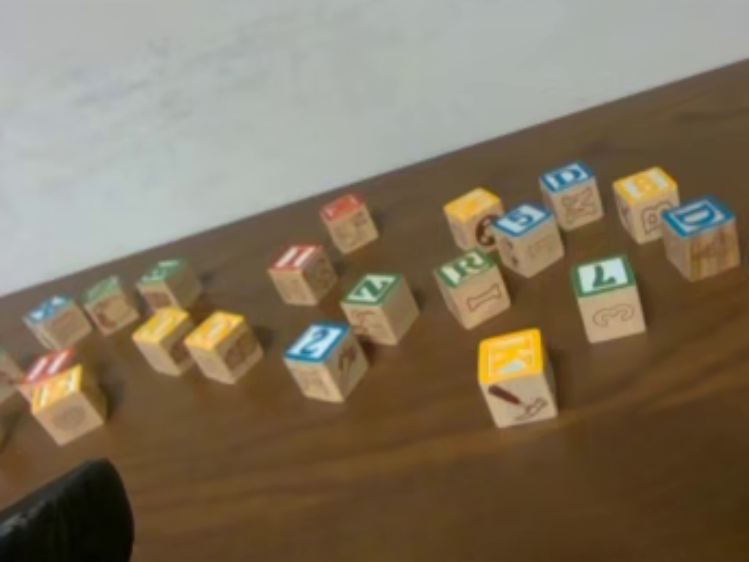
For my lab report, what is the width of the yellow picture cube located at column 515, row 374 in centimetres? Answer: 3.3
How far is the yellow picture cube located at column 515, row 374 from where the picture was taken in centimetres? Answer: 31.9
